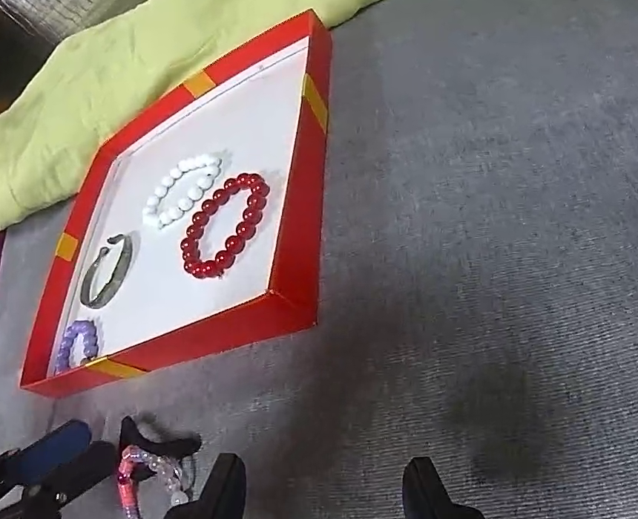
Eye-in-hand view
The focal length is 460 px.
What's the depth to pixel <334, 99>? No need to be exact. 29 centimetres
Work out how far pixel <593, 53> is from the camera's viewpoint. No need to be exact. 20 centimetres
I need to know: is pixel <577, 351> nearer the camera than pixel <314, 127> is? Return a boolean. true
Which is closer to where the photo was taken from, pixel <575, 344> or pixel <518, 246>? pixel <575, 344>
